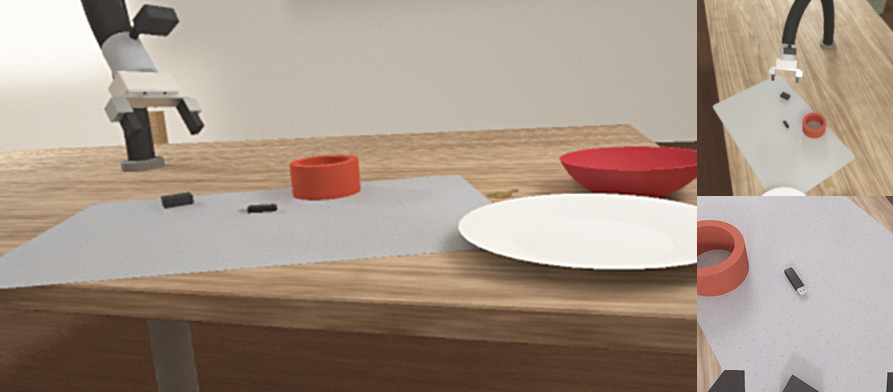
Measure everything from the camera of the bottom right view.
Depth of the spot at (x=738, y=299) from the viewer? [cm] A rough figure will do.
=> 28 cm
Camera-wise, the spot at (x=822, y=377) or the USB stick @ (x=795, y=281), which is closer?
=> the spot at (x=822, y=377)
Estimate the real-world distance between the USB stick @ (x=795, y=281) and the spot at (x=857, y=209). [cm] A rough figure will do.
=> 23 cm
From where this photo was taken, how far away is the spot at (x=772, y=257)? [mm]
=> 327 mm
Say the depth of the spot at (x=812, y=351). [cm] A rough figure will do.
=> 25 cm
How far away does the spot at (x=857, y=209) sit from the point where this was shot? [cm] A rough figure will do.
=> 41 cm
